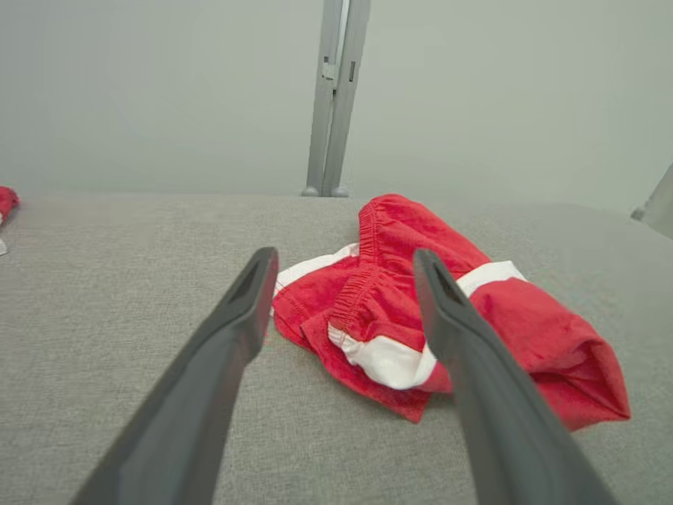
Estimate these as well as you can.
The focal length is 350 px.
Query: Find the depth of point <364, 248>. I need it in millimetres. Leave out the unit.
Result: 309
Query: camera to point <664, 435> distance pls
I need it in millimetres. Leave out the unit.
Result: 231
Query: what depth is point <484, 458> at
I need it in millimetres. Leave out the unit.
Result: 61
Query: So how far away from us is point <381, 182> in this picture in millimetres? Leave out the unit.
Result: 778
